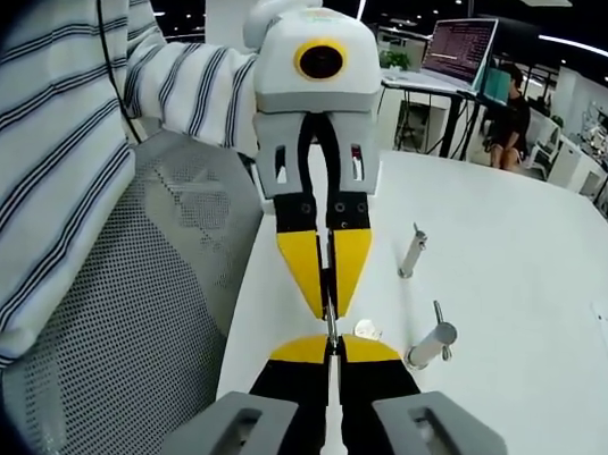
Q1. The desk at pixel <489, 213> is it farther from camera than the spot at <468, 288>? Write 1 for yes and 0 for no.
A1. 1

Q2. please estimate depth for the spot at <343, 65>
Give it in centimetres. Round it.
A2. Approx. 10 centimetres

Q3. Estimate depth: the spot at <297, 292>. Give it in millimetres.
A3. Approx. 248 millimetres

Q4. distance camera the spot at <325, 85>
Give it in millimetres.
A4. Approx. 120 millimetres

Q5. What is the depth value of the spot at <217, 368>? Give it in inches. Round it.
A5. Approx. 9 inches

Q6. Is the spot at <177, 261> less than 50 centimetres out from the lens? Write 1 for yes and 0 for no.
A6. 1

